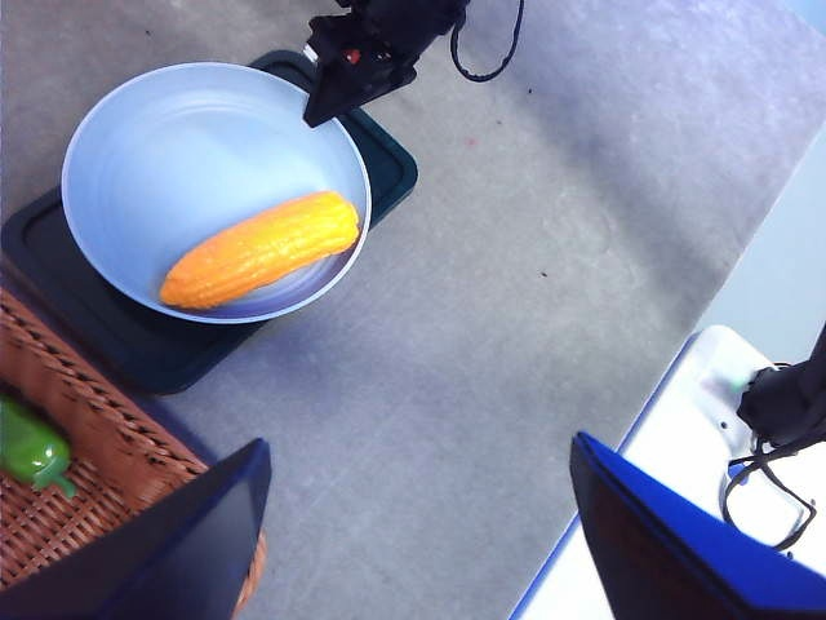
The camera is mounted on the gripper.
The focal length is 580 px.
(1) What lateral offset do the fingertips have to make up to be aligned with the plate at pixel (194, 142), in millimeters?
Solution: 176 mm to the left
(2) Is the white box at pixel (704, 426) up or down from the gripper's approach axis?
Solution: Down
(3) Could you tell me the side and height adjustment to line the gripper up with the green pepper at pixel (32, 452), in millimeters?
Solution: 210 mm to the left and 111 mm down
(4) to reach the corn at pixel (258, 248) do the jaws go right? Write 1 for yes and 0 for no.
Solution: 0
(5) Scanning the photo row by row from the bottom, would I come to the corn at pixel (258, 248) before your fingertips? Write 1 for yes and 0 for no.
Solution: 0
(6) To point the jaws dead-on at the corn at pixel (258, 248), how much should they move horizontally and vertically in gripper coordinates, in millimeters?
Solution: 112 mm to the left and 28 mm down
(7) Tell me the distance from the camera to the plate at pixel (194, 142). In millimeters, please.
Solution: ~450 mm
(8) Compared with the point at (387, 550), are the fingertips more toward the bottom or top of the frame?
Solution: Top
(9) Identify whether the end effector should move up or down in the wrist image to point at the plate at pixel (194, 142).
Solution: Up
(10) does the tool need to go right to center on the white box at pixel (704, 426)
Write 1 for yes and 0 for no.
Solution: 1
